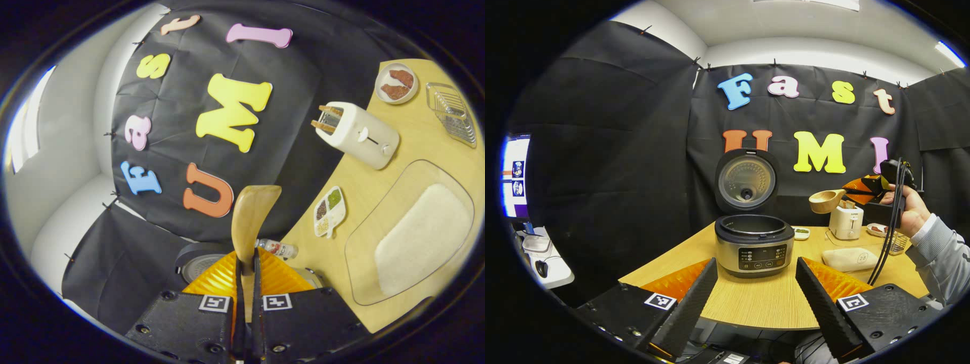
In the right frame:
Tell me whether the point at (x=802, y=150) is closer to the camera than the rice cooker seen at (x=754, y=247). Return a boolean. False
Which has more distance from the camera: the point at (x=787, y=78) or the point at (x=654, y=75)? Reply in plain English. Of the point at (x=654, y=75) and the point at (x=787, y=78), the one with the larger depth is the point at (x=787, y=78).
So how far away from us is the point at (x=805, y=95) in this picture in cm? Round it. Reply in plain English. The camera is separated from the point at (x=805, y=95) by 93 cm.
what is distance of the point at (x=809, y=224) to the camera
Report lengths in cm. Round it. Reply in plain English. The point at (x=809, y=224) is at a depth of 93 cm.
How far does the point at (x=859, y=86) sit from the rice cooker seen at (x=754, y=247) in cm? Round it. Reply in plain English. A string stretched from the rice cooker seen at (x=754, y=247) to the point at (x=859, y=86) would measure 140 cm.
